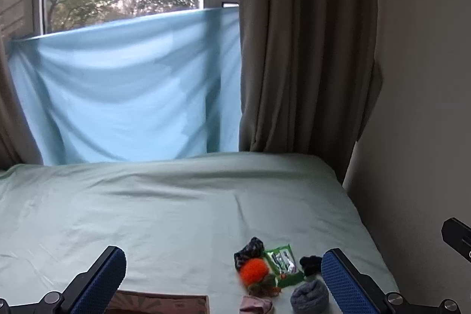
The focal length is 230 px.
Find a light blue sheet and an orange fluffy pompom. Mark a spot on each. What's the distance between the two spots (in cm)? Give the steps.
Light blue sheet: at (144, 89), depth ≈ 85.0 cm
Orange fluffy pompom: at (254, 269), depth ≈ 49.3 cm
Difference across the image ≈ 70.3 cm
Depth difference = 85.0 - 49.3 = 35.7 cm
Distance = sqrt(difference across the image^2 + depth difference^2) = sqrt(70.3^2 + 35.7^2) = 78.8 cm
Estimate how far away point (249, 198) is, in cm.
78.2
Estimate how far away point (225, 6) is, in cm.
69.7
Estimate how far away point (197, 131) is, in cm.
99.4
